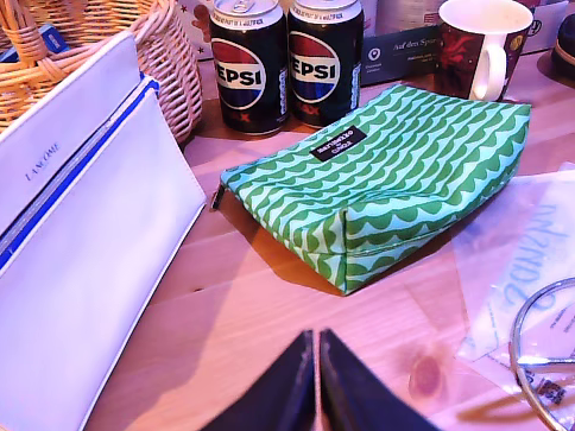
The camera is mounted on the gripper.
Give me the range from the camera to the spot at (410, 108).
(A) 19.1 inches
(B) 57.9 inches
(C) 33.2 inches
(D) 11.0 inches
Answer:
A
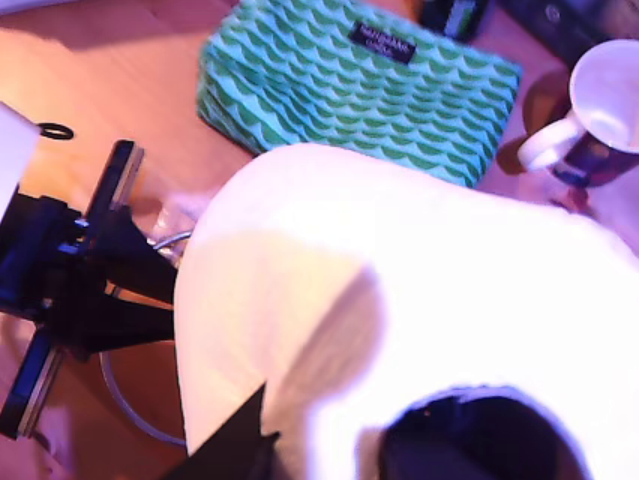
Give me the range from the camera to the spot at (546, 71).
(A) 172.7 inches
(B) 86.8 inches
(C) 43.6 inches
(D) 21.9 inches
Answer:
D
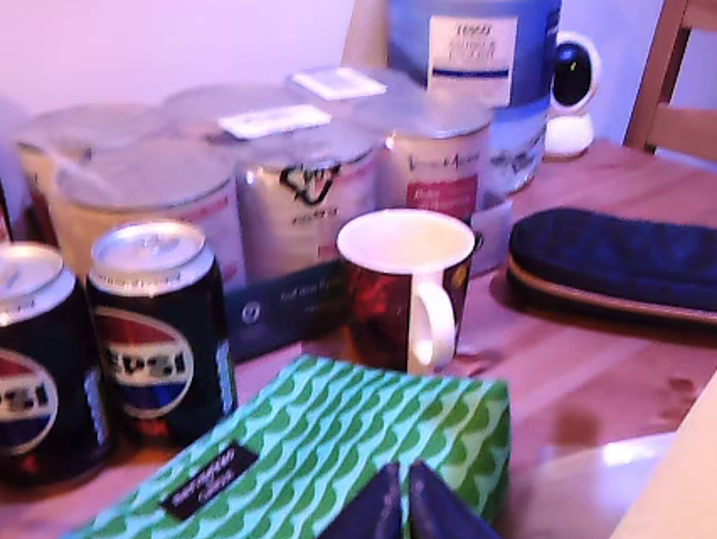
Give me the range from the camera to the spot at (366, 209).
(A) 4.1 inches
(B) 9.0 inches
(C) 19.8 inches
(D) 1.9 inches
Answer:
C
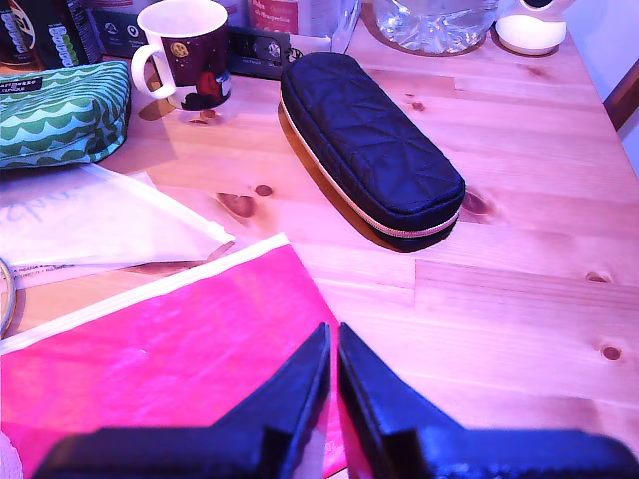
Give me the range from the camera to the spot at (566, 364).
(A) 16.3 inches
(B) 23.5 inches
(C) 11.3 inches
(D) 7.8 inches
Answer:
C
